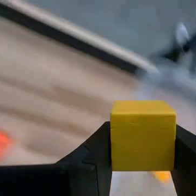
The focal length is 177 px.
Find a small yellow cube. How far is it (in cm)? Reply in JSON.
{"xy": [142, 142], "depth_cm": 8.3}
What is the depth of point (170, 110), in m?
0.085
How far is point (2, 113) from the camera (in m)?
0.269
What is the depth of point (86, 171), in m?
0.050
